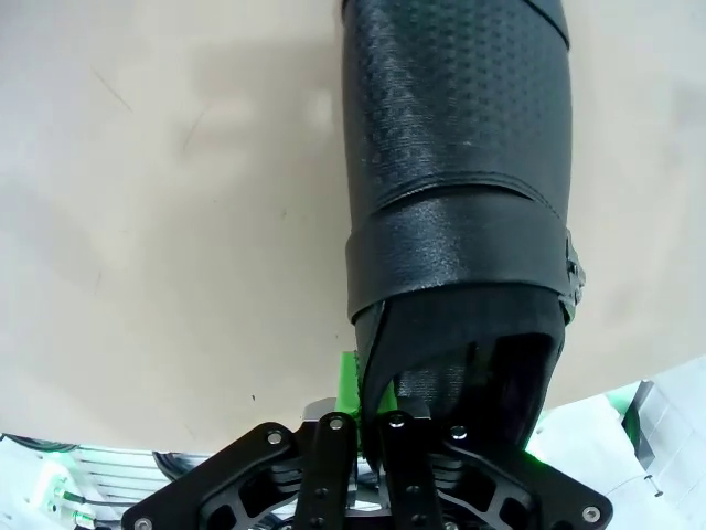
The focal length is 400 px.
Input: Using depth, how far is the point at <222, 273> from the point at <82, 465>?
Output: Roughly 20.1 in
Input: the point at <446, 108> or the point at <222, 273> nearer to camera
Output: The point at <446, 108>
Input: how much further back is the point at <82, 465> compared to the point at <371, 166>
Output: Roughly 12.9 in
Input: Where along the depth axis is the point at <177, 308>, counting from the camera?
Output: Roughly 7.3 in
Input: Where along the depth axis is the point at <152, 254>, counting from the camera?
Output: Roughly 6.8 in
